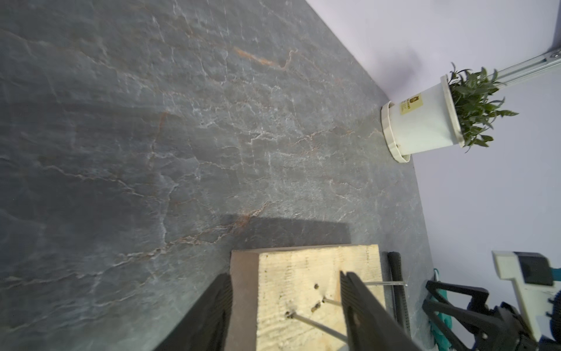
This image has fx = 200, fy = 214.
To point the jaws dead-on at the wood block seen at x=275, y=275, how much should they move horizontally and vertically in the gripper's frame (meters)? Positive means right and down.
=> [-0.005, 0.037]
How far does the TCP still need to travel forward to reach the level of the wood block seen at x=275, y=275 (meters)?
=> 0.033
